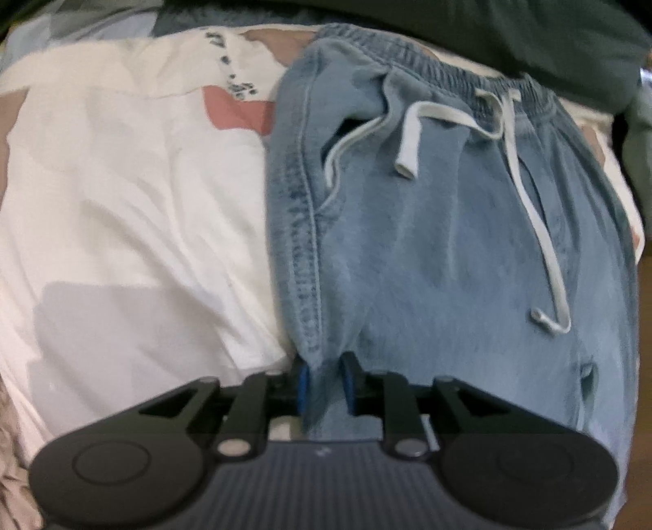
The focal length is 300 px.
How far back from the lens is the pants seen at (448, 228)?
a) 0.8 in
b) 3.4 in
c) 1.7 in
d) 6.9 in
d

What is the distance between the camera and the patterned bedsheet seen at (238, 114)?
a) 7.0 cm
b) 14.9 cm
b

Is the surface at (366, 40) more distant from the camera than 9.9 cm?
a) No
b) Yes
b

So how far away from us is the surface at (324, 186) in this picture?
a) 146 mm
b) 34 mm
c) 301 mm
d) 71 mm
a

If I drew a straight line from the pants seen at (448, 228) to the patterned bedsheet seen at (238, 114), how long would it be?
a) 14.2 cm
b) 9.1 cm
a

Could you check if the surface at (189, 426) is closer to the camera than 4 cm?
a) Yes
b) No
b

